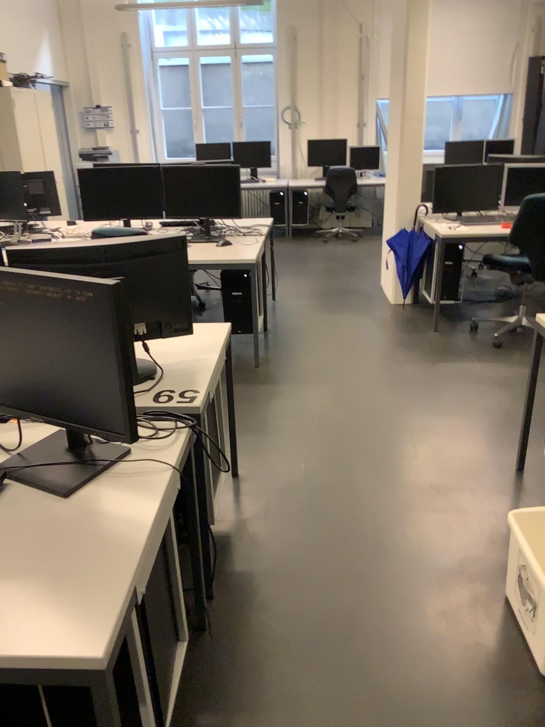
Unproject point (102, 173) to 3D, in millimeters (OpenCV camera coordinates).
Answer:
(-1184, -1276, 4211)

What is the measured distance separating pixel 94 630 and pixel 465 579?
1489 millimetres

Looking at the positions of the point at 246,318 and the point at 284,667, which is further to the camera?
the point at 246,318

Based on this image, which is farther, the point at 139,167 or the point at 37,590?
the point at 139,167

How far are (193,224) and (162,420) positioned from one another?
282 cm

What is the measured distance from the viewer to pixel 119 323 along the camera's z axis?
1.26 meters

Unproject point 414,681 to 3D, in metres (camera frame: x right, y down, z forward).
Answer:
(0.41, 0.93, 1.72)

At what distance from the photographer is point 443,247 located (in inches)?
183

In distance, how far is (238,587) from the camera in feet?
6.85

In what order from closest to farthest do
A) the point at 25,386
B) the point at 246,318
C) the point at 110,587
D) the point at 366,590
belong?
the point at 110,587
the point at 25,386
the point at 366,590
the point at 246,318

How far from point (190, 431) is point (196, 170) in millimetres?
2897

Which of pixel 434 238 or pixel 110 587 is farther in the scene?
pixel 434 238

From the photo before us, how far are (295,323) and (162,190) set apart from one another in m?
1.45

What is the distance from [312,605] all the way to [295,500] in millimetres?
609

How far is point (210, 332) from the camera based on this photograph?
2.38m

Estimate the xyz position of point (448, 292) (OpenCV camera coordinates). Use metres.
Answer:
(1.39, -0.50, 4.73)

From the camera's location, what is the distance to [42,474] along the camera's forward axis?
144 centimetres

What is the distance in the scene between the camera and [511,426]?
3.09m

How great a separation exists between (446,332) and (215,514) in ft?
8.84

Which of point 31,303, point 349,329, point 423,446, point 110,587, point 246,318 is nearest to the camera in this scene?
point 110,587

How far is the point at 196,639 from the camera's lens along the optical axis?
1.88 metres

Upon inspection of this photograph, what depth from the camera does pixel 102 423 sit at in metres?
1.33

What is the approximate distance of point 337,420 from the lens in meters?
3.23
